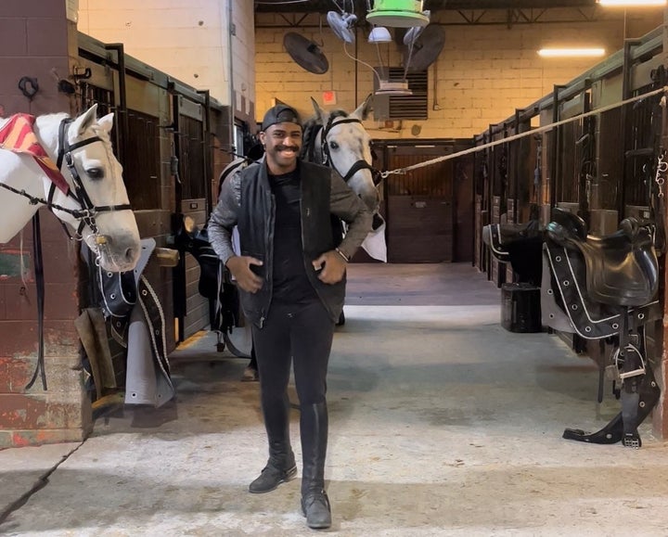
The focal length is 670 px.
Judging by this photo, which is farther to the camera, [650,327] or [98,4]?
[98,4]

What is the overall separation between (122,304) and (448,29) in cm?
1013

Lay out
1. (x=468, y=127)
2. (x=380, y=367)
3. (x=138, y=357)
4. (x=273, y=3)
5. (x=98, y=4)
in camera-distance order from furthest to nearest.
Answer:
(x=468, y=127) → (x=273, y=3) → (x=98, y=4) → (x=380, y=367) → (x=138, y=357)

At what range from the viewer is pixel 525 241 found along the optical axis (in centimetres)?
480

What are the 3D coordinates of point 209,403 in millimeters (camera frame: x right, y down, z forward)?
(-727, 789, 3904)

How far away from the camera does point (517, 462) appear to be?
9.80 ft

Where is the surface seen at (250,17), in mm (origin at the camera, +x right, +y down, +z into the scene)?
(-902, -2702, 7203)

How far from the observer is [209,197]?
5910 millimetres

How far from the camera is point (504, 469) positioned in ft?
9.54

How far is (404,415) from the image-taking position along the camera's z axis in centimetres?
368

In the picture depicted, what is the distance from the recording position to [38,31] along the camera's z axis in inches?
121

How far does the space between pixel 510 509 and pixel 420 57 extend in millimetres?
6358

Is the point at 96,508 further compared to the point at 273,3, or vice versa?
the point at 273,3

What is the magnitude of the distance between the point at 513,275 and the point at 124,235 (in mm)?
5655

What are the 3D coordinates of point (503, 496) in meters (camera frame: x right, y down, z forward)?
(0.67, 0.90, 2.64)

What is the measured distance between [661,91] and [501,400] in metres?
1.87

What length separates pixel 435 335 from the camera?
18.8 ft

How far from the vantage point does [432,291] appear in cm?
870

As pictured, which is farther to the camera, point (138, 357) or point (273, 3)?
point (273, 3)

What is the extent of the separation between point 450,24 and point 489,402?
9494mm

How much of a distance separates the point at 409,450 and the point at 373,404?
2.39ft

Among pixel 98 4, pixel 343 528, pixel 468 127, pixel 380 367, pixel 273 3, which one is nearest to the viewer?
pixel 343 528

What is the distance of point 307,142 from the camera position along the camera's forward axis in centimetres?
380
